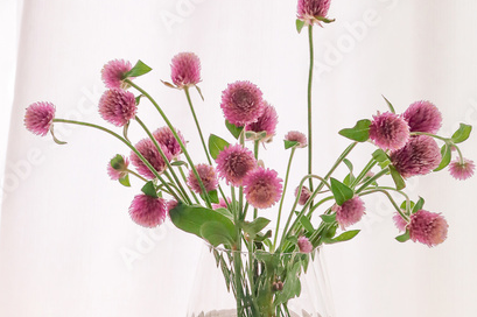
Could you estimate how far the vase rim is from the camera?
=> 0.82 meters
